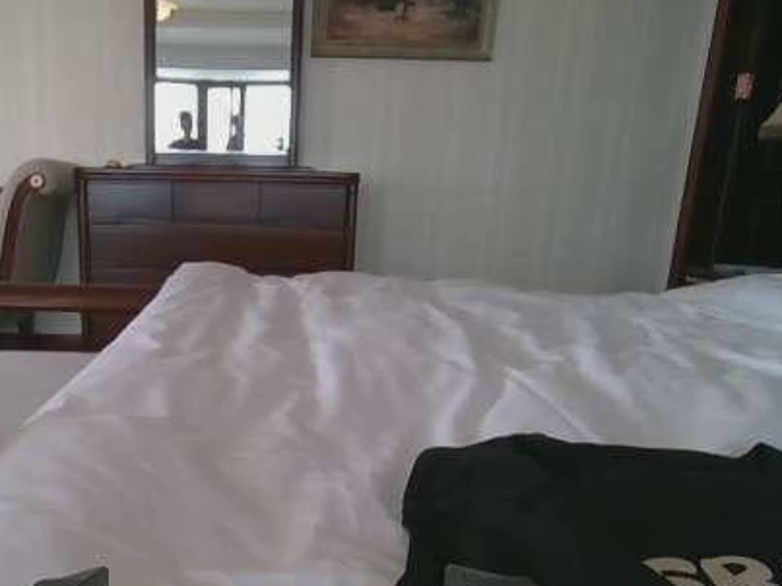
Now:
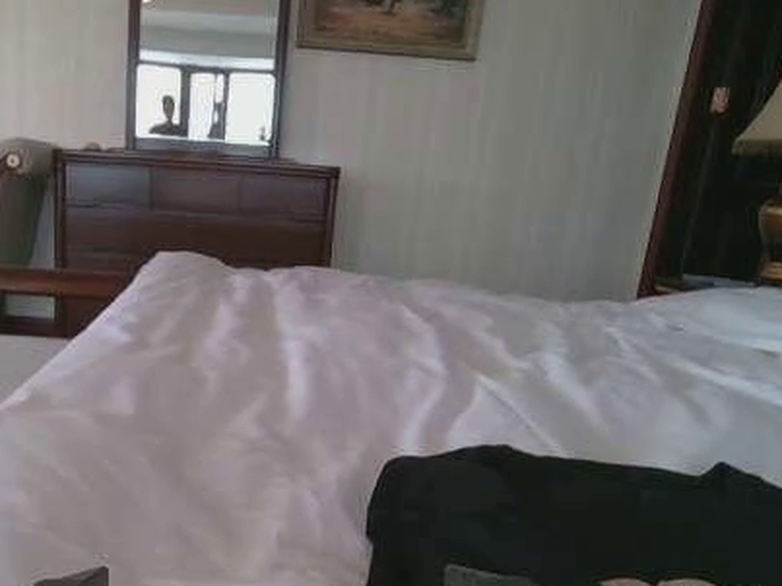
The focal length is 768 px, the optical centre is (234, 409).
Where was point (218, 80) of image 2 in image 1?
[234, 93]
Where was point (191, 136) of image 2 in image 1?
[209, 150]
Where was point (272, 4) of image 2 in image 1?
[285, 16]
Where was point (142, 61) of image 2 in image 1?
[159, 78]
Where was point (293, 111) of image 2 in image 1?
[310, 120]
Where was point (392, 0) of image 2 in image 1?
[405, 5]
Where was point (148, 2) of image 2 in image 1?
[163, 20]
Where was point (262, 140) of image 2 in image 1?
[281, 150]
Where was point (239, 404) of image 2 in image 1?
[270, 404]
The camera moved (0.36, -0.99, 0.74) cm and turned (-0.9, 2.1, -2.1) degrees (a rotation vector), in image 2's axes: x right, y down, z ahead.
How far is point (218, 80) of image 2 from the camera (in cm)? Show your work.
In image 1: (234, 93)
Lens distortion: small
Corrected for the turn = (234, 93) rotated by (0.9, -2.1, 2.1) degrees = (218, 78)
Parallax in y = 78 - 80 = -2 px, too small to triangulate
Depth by eye ≈ 329.0 cm
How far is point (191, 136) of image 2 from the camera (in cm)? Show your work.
In image 1: (209, 150)
Lens distortion: small
Corrected for the turn = (209, 150) rotated by (0.9, -2.1, 2.1) degrees = (190, 135)
Parallax in x = 190 - 191 = -1 px, too small to triangulate
Depth by eye ≈ 335.5 cm
